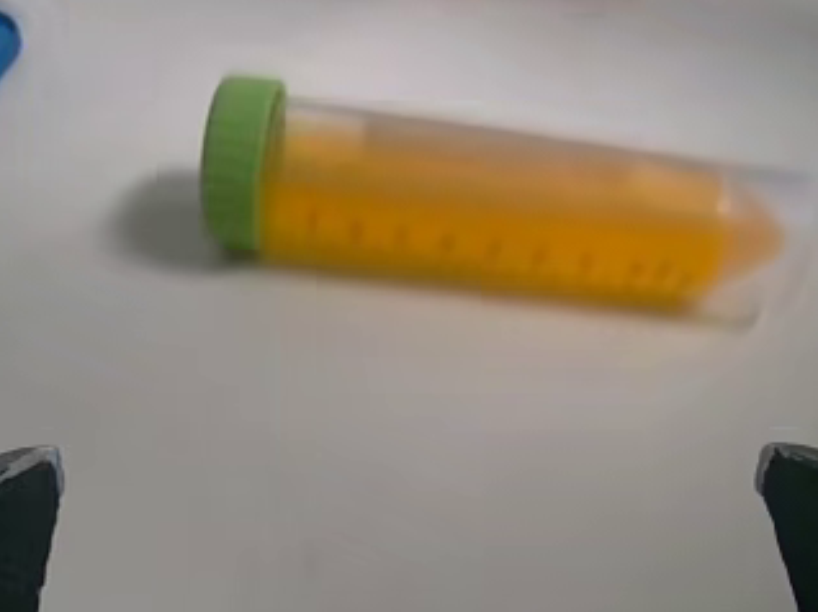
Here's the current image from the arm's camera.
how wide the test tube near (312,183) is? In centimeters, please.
3.1 cm.
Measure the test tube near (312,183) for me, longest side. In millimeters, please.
119 mm.
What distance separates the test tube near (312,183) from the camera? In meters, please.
0.195 m.
